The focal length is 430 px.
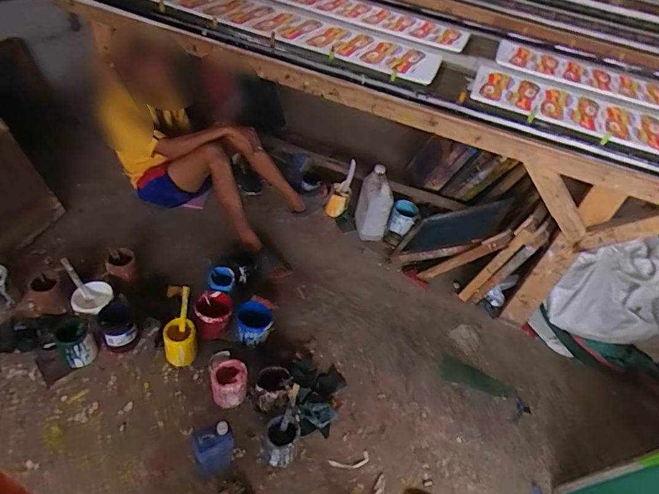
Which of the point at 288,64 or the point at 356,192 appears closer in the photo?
the point at 288,64

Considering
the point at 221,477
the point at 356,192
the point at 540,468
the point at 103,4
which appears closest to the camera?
the point at 221,477

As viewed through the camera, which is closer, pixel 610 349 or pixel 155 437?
pixel 155 437

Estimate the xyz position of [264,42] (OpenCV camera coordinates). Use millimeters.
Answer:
(-234, -740, 1564)

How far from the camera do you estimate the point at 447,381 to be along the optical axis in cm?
156.1

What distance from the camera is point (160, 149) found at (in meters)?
1.737

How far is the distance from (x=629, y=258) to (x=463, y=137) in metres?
0.860

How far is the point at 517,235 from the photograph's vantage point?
4.994ft

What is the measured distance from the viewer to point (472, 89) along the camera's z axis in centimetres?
146.8

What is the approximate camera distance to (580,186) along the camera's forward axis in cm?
132.6

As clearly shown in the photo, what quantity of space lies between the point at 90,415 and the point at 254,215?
0.977 m

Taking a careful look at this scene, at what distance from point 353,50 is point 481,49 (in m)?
0.607

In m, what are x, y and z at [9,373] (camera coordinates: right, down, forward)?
(-0.993, 0.394, 1.344)

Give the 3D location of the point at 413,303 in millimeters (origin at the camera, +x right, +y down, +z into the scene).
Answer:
(350, 237, 1805)

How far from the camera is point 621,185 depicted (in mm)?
1257

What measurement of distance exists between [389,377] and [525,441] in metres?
0.482

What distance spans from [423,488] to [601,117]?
1.339 m

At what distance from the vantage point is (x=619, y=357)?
1.639 meters

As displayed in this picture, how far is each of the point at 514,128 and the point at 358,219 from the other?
2.844ft

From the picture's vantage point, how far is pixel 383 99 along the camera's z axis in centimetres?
133.4

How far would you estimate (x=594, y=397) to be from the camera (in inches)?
62.84

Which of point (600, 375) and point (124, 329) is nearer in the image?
point (124, 329)

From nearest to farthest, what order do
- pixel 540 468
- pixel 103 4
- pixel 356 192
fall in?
1. pixel 540 468
2. pixel 103 4
3. pixel 356 192
